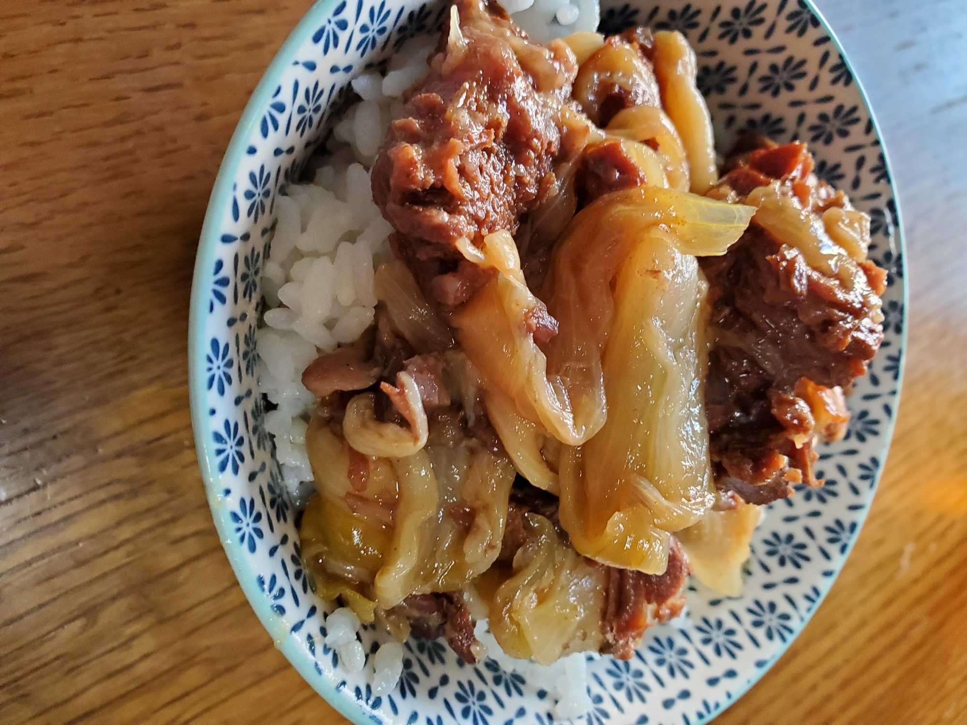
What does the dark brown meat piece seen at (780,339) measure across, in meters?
About 0.032 meters, judging by the image.
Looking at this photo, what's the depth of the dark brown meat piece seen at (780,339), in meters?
0.169 meters or so.
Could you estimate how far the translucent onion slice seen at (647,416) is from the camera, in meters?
It's 0.159 meters away.
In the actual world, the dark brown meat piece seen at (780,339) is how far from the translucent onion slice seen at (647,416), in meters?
About 0.032 meters.
